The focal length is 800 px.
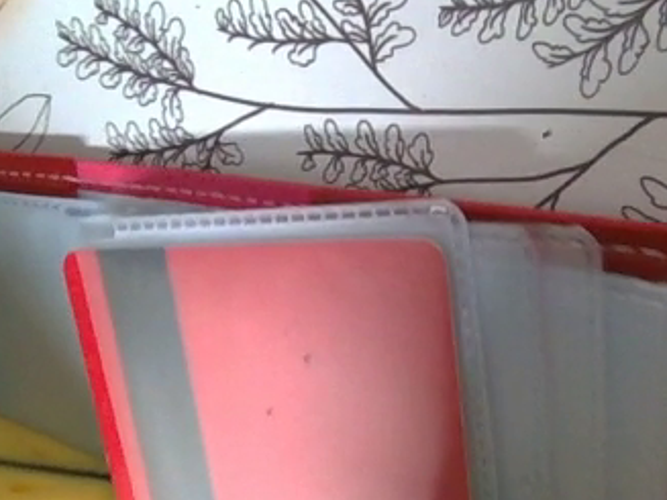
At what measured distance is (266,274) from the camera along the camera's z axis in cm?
9.5

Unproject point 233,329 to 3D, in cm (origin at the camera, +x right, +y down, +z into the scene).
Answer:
(-1.2, 1.0, 9.9)

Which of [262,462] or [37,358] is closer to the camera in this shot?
[262,462]

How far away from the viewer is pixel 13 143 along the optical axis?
13.2 cm

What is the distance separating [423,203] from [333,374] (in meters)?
0.023

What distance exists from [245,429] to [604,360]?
0.046 meters

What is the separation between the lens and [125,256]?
10.5cm

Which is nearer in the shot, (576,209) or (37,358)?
(576,209)

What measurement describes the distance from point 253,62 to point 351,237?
0.029 metres

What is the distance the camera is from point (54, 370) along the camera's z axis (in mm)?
132

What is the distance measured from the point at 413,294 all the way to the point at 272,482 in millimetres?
34

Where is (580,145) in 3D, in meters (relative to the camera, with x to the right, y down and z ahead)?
(0.026, -0.011, 0.084)

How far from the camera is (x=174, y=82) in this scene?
11.2 centimetres

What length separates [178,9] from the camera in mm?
109

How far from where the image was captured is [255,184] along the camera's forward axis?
10.6 centimetres

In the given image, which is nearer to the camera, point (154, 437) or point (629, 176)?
point (629, 176)

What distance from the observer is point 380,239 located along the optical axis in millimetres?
88

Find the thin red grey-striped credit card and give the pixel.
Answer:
[309, 405]
